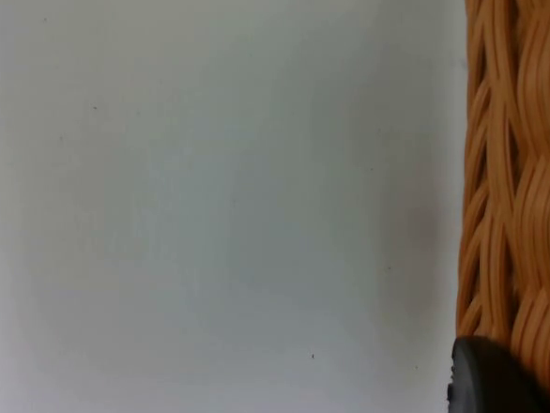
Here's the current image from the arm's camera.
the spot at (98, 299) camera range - 10.6 in
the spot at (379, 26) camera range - 13.1 in
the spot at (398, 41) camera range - 13.3 in
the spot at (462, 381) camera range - 4.8 in
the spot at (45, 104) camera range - 10.4 in
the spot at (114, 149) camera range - 10.8 in
